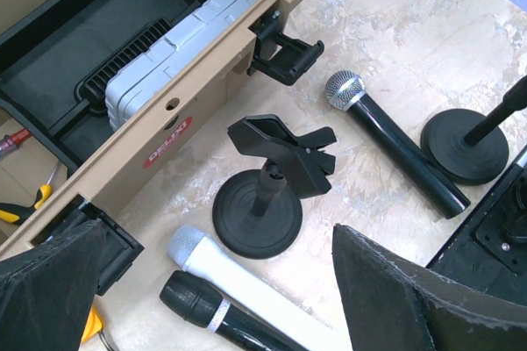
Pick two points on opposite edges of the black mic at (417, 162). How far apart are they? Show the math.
Physical size: about 22.9 cm
Edge pixels: (331, 77), (464, 209)
Size in pixels = sqrt((464 - 331)^2 + (209 - 77)^2) = 187 px
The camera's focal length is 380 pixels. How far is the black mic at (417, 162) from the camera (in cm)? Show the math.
Depth = focal length * physical size / size in pixels = 380 * 22.9 / 187 = 46.5 cm
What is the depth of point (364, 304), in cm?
11.1
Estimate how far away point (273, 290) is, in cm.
41.4
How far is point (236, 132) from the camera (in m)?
0.25
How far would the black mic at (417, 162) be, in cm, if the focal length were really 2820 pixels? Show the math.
Depth = focal length * physical size / size in pixels = 2820 * 22.9 / 187 = 345.3 cm
